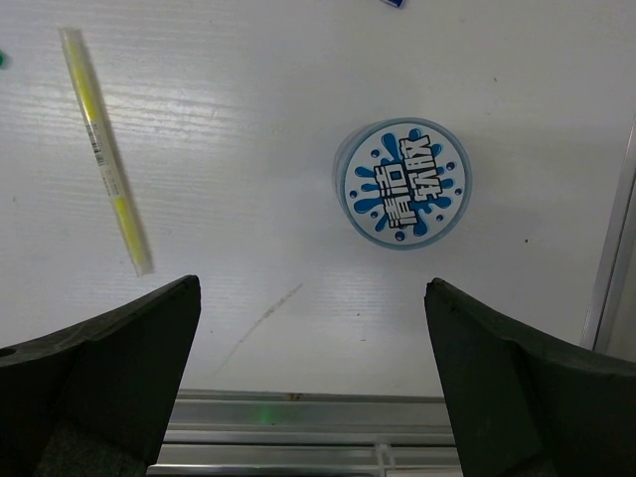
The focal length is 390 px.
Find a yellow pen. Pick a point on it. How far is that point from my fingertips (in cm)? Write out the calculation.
Where the fingertips would meet: at (311, 286), depth: about 14.9 cm
Yellow pen: at (82, 75), depth: about 22.9 cm
Ahead = object depth - fingertip depth = 22.9 - 14.9 = 8.0 cm
Right of the fingertips: about -13.9 cm
Down from the fingertips: about -11.4 cm
Total distance = sqrt(ahead^2 + right^2 + down^2) = sqrt(8.0^2 + (-13.9)^2 + (-11.4)^2) = 19.7 cm
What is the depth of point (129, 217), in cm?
25.0
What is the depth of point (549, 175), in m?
0.25
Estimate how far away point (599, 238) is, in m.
0.27
